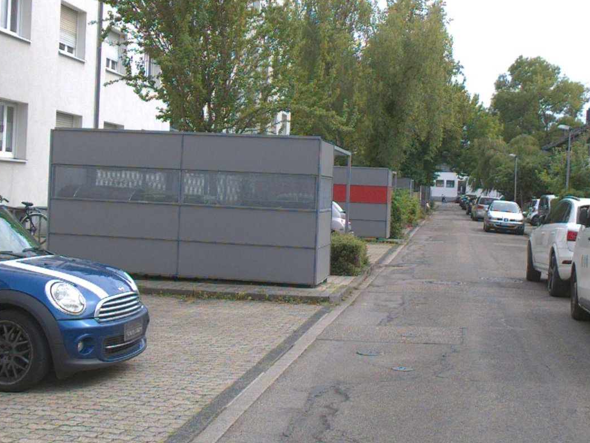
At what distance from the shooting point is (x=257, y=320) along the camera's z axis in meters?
11.2

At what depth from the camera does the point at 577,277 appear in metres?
11.9

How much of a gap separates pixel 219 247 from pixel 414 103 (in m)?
29.9

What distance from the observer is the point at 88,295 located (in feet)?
23.5

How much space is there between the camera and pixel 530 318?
1169 centimetres

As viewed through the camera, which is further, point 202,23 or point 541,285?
point 202,23

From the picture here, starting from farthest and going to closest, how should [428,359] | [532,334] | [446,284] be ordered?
[446,284], [532,334], [428,359]

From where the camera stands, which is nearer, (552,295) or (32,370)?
(32,370)

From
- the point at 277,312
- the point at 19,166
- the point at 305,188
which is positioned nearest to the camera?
the point at 277,312

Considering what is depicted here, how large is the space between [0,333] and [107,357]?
0.84 metres

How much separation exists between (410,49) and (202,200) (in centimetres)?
3070

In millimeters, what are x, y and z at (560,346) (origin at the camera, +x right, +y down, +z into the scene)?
(2782, 1244, 9587)

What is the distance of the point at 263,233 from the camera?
14.4m

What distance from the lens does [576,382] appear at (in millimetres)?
7647

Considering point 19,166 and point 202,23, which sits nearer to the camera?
point 202,23

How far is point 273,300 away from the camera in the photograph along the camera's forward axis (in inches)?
519

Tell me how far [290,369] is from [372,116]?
4208 cm

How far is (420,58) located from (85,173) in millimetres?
30139

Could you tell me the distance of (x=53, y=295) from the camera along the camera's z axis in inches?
274

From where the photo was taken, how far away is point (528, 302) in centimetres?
1340

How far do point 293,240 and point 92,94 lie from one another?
13806 millimetres

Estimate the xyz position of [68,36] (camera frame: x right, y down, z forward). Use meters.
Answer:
(-6.29, -4.87, 25.03)

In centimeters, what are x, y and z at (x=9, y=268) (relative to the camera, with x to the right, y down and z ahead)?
(-223, 34, 708)
